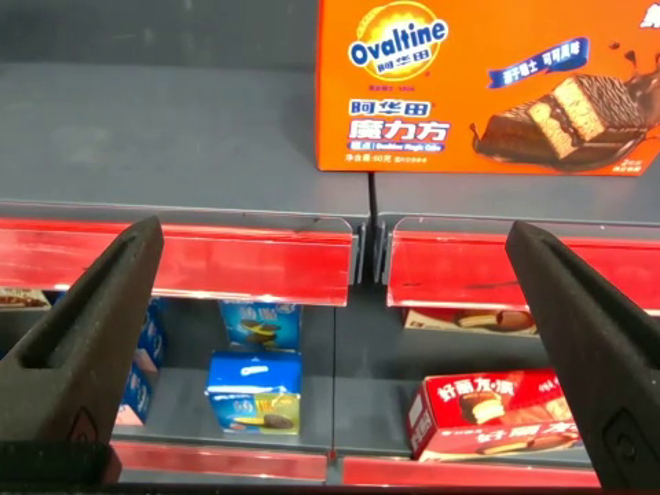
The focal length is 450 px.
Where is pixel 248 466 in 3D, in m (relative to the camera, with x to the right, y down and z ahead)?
(-0.104, 0.276, 0.557)

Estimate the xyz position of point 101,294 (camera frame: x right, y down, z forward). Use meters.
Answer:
(-0.047, 0.010, 0.089)

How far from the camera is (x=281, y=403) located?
0.481 m

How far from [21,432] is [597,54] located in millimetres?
238

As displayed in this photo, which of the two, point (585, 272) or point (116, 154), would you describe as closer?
point (585, 272)

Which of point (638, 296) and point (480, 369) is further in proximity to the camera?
point (480, 369)

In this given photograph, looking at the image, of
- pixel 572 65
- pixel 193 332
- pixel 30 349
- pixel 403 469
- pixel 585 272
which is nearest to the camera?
pixel 30 349

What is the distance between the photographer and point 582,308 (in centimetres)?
9.3

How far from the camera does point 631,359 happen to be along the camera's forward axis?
82mm

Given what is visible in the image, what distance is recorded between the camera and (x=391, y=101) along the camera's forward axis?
21.6cm

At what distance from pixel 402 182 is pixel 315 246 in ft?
0.200

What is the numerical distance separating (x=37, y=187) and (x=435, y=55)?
8.42 inches

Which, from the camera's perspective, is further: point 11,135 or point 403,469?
point 403,469

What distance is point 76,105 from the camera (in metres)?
0.282

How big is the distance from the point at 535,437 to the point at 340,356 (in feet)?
0.815

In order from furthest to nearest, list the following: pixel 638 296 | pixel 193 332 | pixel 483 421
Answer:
1. pixel 193 332
2. pixel 483 421
3. pixel 638 296

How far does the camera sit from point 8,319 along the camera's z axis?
2.031 feet

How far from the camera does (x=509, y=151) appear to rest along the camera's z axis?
240 millimetres

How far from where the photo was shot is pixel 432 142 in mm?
235

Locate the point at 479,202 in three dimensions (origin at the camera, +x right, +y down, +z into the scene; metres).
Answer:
(0.077, -0.023, 0.238)

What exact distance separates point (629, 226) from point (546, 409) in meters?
0.315

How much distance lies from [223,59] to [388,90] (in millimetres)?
165

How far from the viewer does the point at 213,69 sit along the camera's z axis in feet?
1.030
